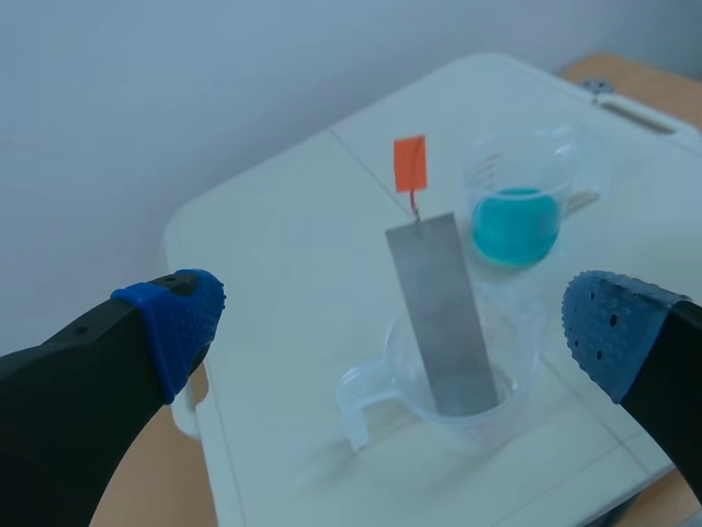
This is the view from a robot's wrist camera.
Input: is the camera less than 6 inches away from the point at (308, 371)
Output: No.
Input: which is nearer, the point at (486, 282) or the point at (210, 91)
Output: The point at (486, 282).
Input: How far is it from the point at (486, 282) over to the point at (210, 91)? No need to be exact.
Output: 21 inches.
Input: Would you say the point at (502, 348) or the point at (467, 146) is farther from the camera?
Output: The point at (467, 146).
Input: Work out how far the point at (88, 118) is from the camera's viewpoint. No need to be exact.
Output: 25 inches.
Input: Say the depth of the point at (531, 484). No need to be exact.
Output: 11 inches.
Input: From the point at (467, 146), how far is the point at (531, 484)? No need to be exact.
Output: 15 inches.
